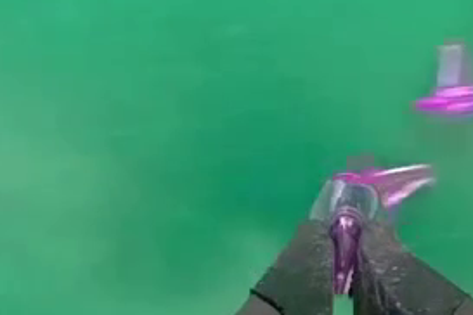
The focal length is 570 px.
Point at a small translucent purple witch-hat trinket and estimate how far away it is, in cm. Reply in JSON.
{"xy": [461, 96], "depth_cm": 16.2}
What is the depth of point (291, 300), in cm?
7.4
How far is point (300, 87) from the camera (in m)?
0.164
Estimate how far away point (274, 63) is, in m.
0.164
